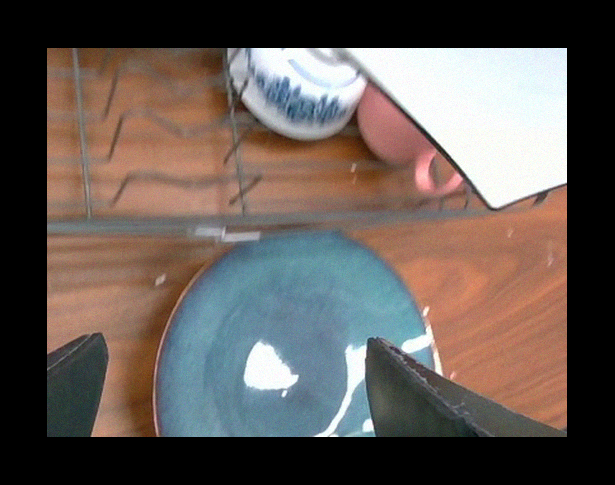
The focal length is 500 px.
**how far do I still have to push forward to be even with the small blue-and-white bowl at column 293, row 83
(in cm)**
24.9cm

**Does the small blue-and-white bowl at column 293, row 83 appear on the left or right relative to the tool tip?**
Right

